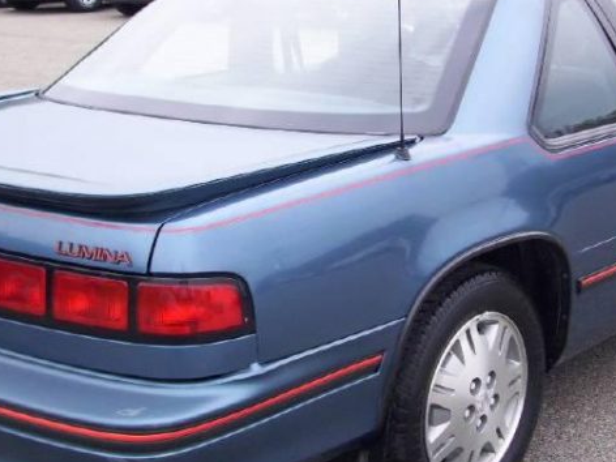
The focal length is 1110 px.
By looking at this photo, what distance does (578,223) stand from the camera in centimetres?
330

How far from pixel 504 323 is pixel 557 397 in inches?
36.4

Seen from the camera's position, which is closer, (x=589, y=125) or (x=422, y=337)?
(x=422, y=337)

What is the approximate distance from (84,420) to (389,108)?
4.21ft

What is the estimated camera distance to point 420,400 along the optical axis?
2.84m

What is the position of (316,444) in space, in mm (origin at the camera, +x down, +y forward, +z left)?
(506, 2640, -20)

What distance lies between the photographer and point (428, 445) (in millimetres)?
2927

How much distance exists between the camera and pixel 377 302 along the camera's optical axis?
2686 millimetres

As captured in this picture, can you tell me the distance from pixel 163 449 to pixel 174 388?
0.44 feet

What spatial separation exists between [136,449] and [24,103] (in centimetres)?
163

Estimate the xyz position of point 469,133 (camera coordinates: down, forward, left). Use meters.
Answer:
(-0.27, 3.06, -0.44)

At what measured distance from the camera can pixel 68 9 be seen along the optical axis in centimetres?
2038

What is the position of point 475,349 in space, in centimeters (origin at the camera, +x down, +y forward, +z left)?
(32, 302, -46)

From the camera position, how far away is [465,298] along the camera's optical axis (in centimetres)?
292

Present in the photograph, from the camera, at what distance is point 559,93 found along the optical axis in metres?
3.39

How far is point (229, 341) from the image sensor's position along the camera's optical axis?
243 cm

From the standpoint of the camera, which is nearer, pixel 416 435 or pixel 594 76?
pixel 416 435

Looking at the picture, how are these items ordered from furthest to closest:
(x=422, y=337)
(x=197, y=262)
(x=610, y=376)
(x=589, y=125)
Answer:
(x=610, y=376), (x=589, y=125), (x=422, y=337), (x=197, y=262)

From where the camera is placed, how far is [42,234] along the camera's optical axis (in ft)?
8.23

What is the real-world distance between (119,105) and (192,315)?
1254mm

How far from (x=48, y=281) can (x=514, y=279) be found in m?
1.36

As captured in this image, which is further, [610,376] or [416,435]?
[610,376]

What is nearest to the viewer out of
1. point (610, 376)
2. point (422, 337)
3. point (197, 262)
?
point (197, 262)
